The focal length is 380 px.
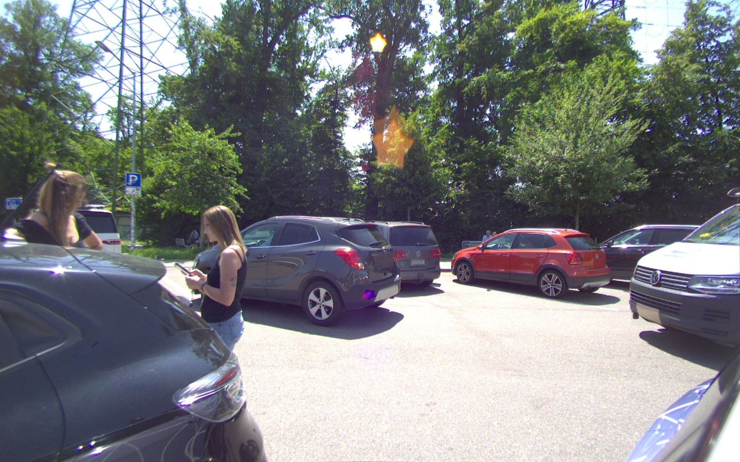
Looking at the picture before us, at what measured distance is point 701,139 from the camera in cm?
2045

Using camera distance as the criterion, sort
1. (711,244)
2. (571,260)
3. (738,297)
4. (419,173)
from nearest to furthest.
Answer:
(738,297) < (711,244) < (571,260) < (419,173)

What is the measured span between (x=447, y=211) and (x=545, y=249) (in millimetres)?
16352

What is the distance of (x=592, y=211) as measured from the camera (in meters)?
21.1

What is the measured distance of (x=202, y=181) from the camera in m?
18.0

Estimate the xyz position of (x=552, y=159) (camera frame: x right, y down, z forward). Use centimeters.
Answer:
(871, -330, 1840)

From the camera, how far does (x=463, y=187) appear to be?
89.8 feet

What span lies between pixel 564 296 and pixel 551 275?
49 cm

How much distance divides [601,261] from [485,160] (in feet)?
58.2

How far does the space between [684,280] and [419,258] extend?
5.06 m

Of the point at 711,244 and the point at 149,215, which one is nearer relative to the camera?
the point at 711,244

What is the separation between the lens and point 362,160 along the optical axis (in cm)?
2841

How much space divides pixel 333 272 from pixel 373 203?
2405cm

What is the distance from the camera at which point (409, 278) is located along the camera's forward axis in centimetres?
878

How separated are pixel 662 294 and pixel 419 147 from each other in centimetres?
1474

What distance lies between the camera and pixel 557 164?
700 inches

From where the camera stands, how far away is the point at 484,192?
1023 inches

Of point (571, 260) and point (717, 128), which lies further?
point (717, 128)

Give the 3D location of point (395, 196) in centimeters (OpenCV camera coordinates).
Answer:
(123, -166, 1884)

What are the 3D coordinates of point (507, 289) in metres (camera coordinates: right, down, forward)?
(3.31, 1.35, 9.27)

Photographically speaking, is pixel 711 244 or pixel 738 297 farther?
pixel 711 244

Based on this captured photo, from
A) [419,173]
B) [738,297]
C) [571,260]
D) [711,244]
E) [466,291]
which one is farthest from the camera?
[419,173]

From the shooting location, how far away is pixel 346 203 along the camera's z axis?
27412 mm
